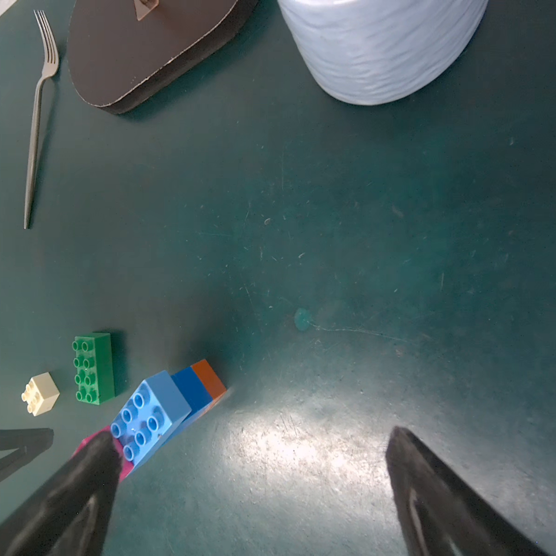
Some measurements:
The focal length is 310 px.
From the camera's view, which way should the orange brick at (202,367) be slid if it is meant to get closer to the long green lego brick at (94,379) sideways: right or left?
A: left
B: right
-> A: left
From the camera's view, which side of the orange brick at (202,367) should I push, left or right, to slide it toward the long green lego brick at (94,379)?
A: right
B: left
-> A: right
If the robot collected items in top-down order as shown in the photo, which of the long green lego brick at (94,379) or the thin silver metal fork at (51,54) would be collected later?
A: the thin silver metal fork
B: the long green lego brick
-> B: the long green lego brick
